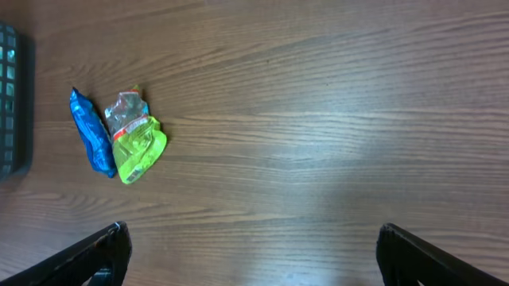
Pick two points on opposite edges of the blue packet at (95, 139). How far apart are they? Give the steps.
Physical span: about 18.8 cm
Edge pixels: (76, 89), (110, 177)
Apparent span = sqrt((110 - 76)^2 + (177 - 89)^2) = 94 px
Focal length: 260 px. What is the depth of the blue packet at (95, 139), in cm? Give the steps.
Depth = focal length * physical span / apparent span = 260 * 18.8 / 94 = 52.0 cm
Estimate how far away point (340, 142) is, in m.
0.389
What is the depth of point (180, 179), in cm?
47.3
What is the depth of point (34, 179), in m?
0.595
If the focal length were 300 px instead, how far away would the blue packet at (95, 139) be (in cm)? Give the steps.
Depth = focal length * physical span / apparent span = 300 * 18.8 / 94 = 60.0 cm
